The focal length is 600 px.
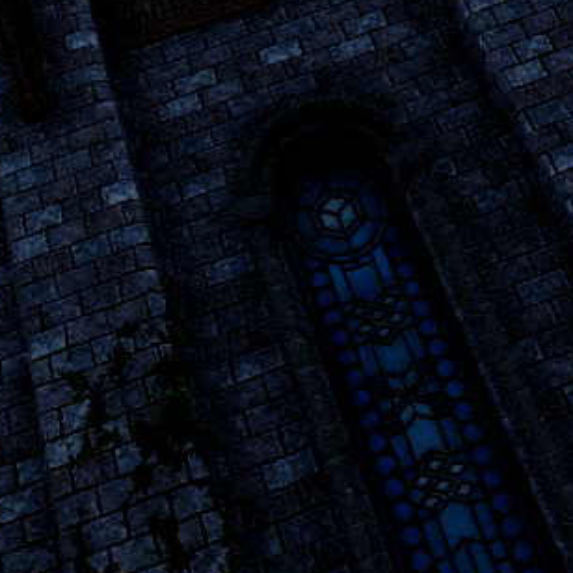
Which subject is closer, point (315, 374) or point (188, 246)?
point (315, 374)

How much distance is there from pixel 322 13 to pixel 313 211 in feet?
5.60

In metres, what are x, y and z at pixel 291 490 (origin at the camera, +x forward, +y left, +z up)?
(3.95, -0.04, -1.33)

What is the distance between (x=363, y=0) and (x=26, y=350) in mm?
3919

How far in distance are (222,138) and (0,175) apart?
1.70 meters

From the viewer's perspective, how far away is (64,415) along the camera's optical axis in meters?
4.04

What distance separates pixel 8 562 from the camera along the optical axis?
411 centimetres

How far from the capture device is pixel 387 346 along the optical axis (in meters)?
4.56

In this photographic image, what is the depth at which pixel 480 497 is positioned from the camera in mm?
4148

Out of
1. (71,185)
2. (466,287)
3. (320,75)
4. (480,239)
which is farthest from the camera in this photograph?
(320,75)

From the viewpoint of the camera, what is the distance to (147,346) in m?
4.09

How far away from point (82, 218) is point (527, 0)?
3.77m

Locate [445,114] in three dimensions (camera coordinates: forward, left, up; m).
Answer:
(4.58, -1.26, 1.36)

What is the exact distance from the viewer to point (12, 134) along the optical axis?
4790 millimetres

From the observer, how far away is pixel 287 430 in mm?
4064

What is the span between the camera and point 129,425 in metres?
3.96

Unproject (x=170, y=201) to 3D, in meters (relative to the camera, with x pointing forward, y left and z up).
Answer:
(4.72, 0.90, 0.67)

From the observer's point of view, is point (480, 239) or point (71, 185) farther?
point (71, 185)

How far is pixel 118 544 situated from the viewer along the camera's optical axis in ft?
12.3

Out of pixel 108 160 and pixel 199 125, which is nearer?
pixel 108 160

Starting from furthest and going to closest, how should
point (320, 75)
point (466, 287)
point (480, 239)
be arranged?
1. point (320, 75)
2. point (480, 239)
3. point (466, 287)

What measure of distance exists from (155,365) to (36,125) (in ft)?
7.26

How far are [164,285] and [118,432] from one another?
1.05 meters
